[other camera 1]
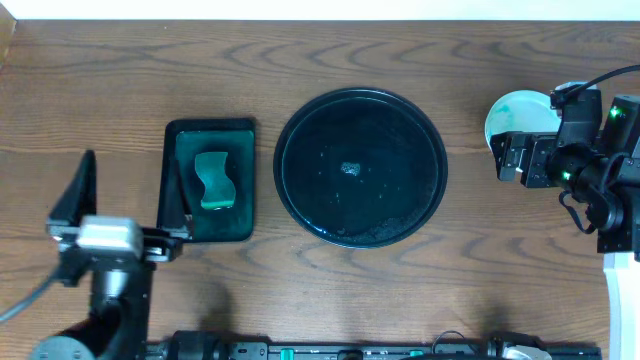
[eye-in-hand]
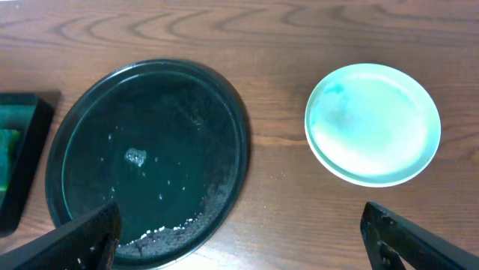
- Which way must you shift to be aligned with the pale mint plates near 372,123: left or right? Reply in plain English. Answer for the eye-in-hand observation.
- Going by the photo, right.
